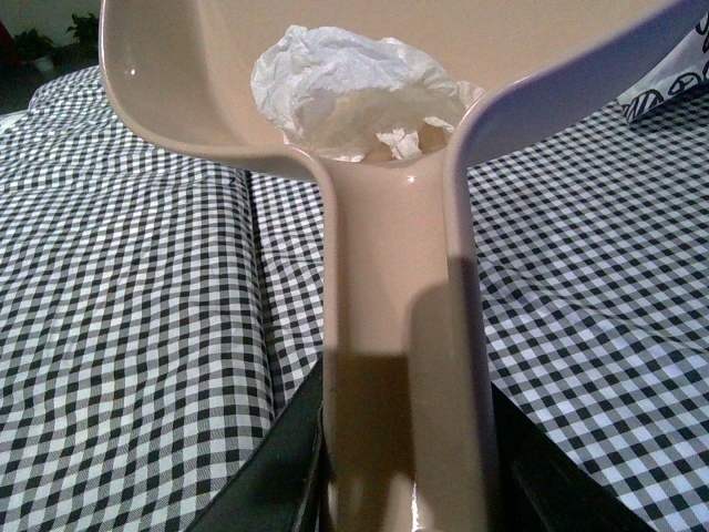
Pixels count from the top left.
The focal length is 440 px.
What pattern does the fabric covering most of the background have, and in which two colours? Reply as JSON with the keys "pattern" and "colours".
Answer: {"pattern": "checked", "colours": ["black", "white"]}
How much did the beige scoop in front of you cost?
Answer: Can't tell from the photo
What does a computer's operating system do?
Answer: It manages the computer's hardware and lets other programs run on it.
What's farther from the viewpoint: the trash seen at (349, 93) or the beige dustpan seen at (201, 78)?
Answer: The beige dustpan sits farther back.
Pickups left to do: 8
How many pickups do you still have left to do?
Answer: 8 pickups
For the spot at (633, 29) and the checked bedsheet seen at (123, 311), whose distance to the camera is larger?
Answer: My answer is the checked bedsheet seen at (123, 311).
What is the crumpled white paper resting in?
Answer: A beige dustpan-like scoop
